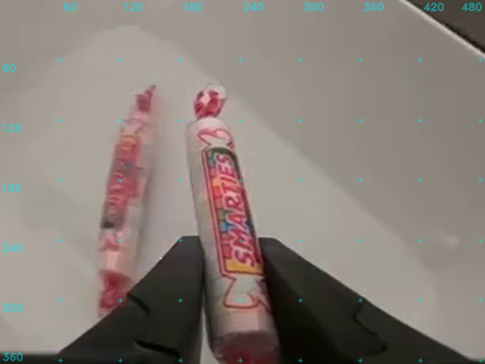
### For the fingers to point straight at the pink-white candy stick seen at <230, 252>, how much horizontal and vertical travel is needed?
left 0.002 m and up 0.008 m

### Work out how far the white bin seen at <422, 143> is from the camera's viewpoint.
0.145 m

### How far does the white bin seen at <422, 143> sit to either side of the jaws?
right 0.060 m

